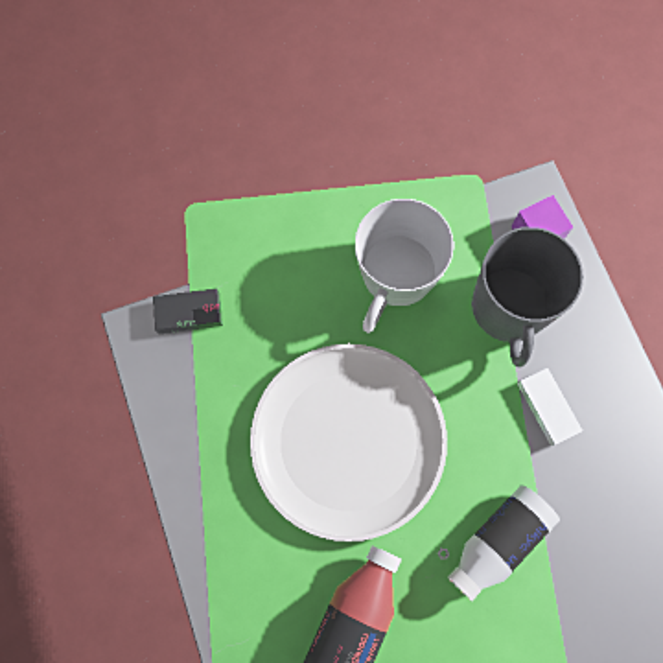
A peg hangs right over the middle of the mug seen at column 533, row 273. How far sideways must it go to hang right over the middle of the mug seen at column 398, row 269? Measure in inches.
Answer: roughly 5 in
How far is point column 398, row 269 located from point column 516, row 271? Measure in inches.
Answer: roughly 5 in
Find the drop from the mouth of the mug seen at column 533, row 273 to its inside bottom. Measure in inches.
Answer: roughly 4 in
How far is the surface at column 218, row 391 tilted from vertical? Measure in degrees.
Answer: roughly 90°
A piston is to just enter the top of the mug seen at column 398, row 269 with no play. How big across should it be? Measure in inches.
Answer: roughly 4 in
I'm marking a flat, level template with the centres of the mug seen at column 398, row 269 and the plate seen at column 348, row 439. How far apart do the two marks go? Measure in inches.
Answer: roughly 7 in
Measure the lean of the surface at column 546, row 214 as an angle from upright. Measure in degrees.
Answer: roughly 90°
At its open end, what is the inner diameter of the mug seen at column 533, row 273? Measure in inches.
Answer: roughly 3 in
